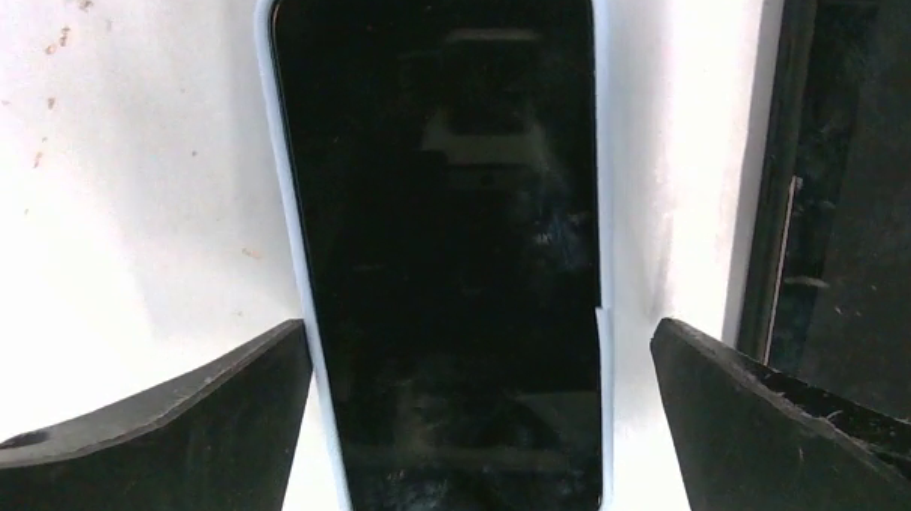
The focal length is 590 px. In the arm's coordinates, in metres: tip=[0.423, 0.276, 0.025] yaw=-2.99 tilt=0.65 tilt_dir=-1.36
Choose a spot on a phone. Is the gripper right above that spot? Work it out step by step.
Phone: pixel (432, 78)
Going straight down, the gripper lands at: (483, 333)
Offset right in the image ≈ -0.011 m
Offset up in the image ≈ 0.061 m
Image right, in the arm's axes = (cos(yaw), sin(yaw)) = (cos(-2.99), sin(-2.99)) = (-0.989, -0.151)
Image up, in the arm's axes = (-sin(yaw), cos(yaw)) = (0.151, -0.989)
Move = offset right × image right + offset up × image up = -0.011 × (-0.989, -0.151) + 0.061 × (0.151, -0.989) = (0.020, -0.059) m
New position = tip + move = (0.423, 0.276) + (0.020, -0.059) = (0.443, 0.217) m
Length of the move = √(0.020² + (-0.059)²) = 0.062 m
Lined up (within 0.02 m)? 0.062 ≥ 0.02, so no
